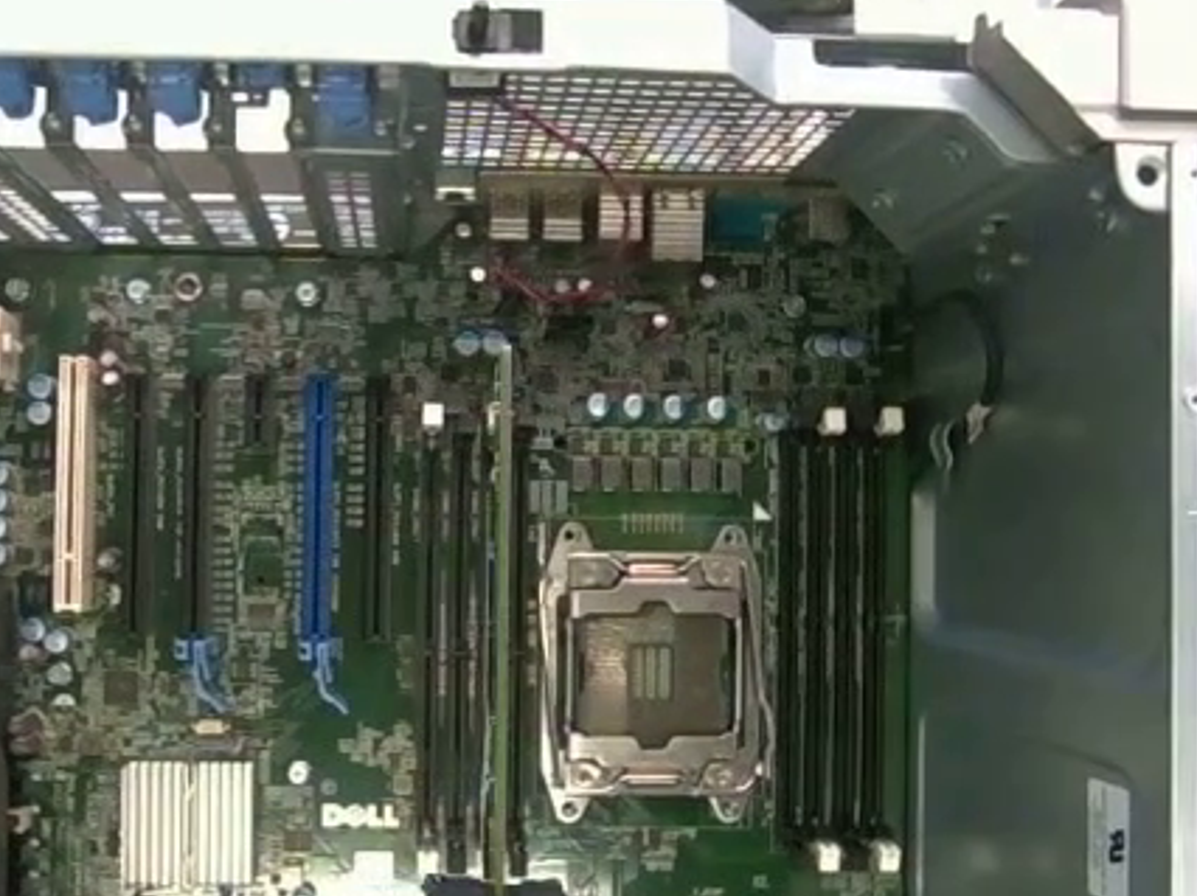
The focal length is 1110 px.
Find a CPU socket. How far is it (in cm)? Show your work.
Location: (653, 709)
Opposite edges: (654, 554), (654, 796)
Size in pixels = 796 − 554 = 242 px
True size ≈ 8.3 cm
Distance = focal length × true size ÷ size in pixels = 1110 × 8.3 ÷ 242 = 38.1 cm
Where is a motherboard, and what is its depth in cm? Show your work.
Location: (408, 560)
Opposite edges: (21, 656), (902, 606)
Size in pixels = √((902 − 21)² + (656 − 606)²) = 882 px
True size ≈ 30.3 cm
Distance = focal length × true size ÷ size in pixels = 1110 × 30.3 ÷ 882 = 38.1 cm
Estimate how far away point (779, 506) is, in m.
0.387
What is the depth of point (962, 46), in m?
0.256
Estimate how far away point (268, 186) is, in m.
0.311
